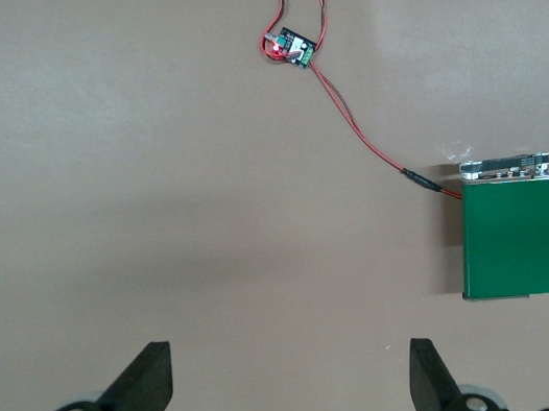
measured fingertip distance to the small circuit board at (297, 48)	434 millimetres
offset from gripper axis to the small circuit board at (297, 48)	left: 17 millimetres, up: 220 millimetres
